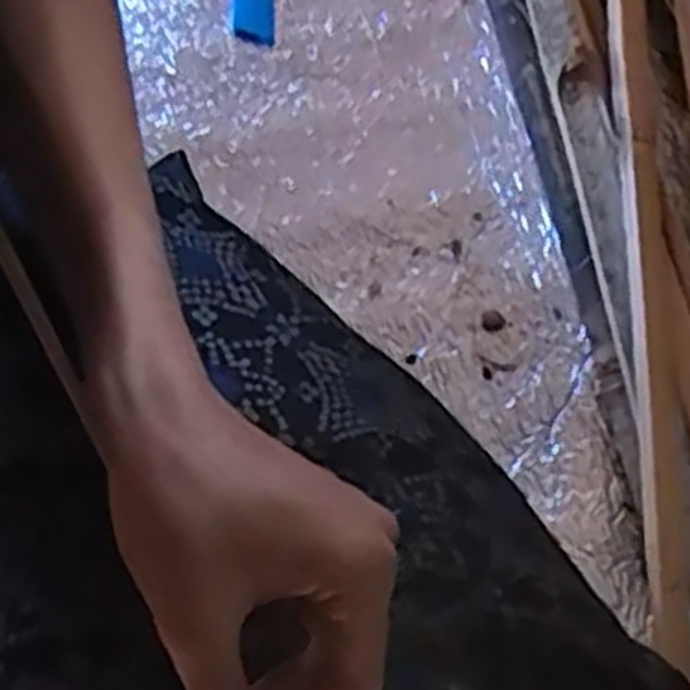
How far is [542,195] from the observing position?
0.581 meters

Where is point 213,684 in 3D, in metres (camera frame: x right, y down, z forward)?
(-0.039, 0.102, 0.318)

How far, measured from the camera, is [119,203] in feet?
1.163

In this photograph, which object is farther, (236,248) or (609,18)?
(609,18)

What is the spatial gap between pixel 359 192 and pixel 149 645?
31.5cm

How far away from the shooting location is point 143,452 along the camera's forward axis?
1.046 feet

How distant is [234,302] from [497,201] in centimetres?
22.3

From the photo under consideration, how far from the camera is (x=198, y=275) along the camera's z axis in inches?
16.23

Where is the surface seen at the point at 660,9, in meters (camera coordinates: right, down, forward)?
(0.183, -0.194, 0.636)

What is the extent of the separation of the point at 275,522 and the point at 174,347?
0.218 feet

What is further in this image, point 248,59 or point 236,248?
point 248,59

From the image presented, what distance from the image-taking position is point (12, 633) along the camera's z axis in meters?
0.335

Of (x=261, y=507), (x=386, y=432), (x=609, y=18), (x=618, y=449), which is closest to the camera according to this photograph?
(x=261, y=507)

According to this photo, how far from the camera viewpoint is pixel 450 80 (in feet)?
2.045

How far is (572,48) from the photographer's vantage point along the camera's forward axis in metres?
0.588

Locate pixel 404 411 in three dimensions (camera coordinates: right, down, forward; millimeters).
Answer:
(23, 26, 422)

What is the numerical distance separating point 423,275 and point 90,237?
256mm

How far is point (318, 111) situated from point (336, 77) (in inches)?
1.03

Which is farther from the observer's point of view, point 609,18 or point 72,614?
point 609,18

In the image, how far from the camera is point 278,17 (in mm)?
645

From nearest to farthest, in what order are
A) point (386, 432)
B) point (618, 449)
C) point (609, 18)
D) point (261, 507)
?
point (261, 507)
point (386, 432)
point (618, 449)
point (609, 18)

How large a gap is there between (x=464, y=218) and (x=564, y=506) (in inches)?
6.63

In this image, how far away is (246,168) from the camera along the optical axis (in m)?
0.599
